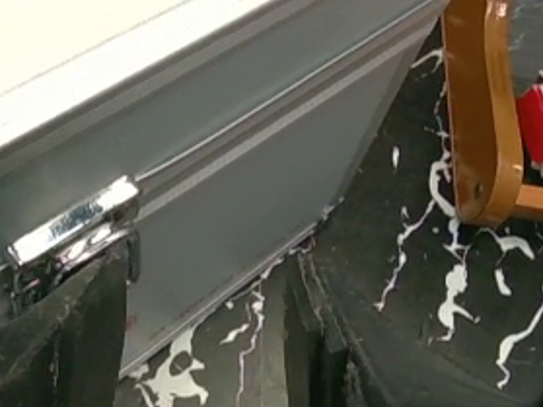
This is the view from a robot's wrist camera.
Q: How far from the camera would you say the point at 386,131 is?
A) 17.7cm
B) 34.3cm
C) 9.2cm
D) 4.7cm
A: B) 34.3cm
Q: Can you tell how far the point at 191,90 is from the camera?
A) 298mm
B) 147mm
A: B) 147mm
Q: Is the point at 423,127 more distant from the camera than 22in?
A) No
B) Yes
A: A) No
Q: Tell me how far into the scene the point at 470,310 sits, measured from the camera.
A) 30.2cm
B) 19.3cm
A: A) 30.2cm
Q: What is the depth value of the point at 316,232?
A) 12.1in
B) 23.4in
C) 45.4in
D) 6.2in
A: A) 12.1in
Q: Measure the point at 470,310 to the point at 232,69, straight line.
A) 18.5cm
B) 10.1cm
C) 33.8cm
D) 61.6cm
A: A) 18.5cm
